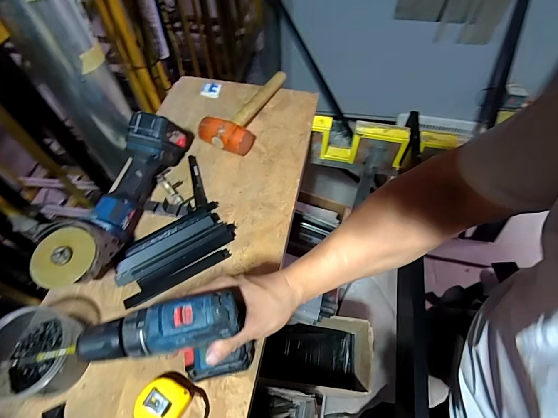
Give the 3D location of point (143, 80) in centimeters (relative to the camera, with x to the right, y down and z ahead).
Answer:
(-46.5, -43.9, 109.8)

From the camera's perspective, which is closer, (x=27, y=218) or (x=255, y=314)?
(x=255, y=314)

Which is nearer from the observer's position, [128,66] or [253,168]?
[253,168]

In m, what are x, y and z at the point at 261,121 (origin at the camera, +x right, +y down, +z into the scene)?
(-0.042, -0.206, 0.757)

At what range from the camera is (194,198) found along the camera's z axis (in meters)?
0.629

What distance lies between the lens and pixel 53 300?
0.528m

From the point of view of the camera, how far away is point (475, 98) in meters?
1.567

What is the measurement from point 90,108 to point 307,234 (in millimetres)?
695

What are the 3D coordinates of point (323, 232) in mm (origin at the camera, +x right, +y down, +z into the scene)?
(149, 80, 1077)

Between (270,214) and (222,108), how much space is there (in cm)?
34.2

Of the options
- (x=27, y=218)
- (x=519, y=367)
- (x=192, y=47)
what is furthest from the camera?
(x=192, y=47)

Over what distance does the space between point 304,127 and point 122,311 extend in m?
0.527

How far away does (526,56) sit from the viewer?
140.4 cm

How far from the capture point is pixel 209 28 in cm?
230.1

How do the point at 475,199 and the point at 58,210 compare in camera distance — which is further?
the point at 58,210

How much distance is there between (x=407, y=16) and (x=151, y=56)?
1.010 m

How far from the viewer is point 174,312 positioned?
1.008ft

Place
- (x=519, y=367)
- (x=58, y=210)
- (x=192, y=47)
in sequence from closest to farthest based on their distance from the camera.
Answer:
(x=519, y=367) → (x=58, y=210) → (x=192, y=47)

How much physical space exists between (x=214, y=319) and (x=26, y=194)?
1729 mm

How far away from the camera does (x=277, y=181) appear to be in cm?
66.3

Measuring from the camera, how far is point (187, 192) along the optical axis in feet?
2.116

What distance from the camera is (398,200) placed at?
0.367 meters

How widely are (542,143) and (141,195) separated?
59.1 centimetres
